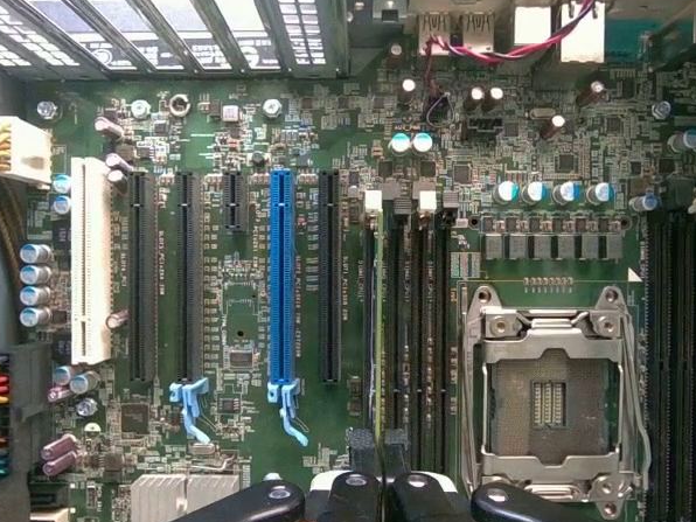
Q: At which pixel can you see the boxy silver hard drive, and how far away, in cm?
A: I can't answer that: there isn't a boxy silver hard drive in the photo.
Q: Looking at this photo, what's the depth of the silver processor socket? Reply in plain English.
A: Depth: 19.8 centimeters.
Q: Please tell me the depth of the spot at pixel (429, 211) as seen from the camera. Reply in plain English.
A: Somewhere near 18.6 centimeters.
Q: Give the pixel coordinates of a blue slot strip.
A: (283, 279)
